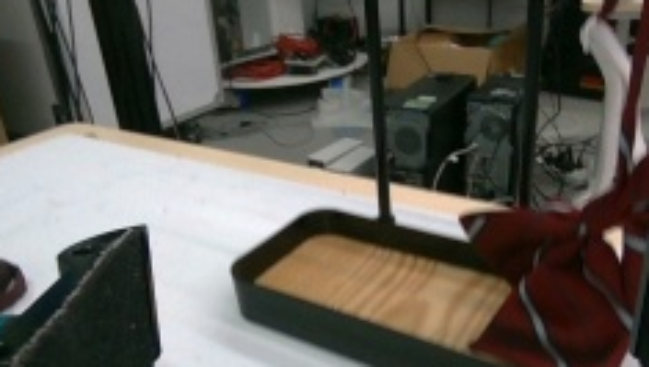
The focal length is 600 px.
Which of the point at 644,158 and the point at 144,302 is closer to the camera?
the point at 144,302

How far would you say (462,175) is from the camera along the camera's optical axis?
70.75 inches

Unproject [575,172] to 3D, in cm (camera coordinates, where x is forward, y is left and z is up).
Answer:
(200.2, -83.9, 3.4)

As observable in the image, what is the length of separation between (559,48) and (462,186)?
1.122 metres

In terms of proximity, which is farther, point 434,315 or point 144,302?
point 434,315

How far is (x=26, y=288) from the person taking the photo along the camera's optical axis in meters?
0.399

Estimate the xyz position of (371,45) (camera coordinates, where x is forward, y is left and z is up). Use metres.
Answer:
(0.344, -0.026, 0.077)

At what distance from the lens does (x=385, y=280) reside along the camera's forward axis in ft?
1.185

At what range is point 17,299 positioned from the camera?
0.388 metres

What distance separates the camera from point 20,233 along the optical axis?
48.5 cm

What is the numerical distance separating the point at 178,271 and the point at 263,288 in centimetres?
10.5

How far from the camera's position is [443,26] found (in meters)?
3.182

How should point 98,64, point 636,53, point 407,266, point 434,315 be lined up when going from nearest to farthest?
point 636,53, point 434,315, point 407,266, point 98,64

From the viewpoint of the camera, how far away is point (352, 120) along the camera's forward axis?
8.496 ft

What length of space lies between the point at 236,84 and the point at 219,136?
15.03 inches

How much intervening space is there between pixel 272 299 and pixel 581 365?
0.160m

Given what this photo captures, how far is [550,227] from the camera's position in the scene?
263mm
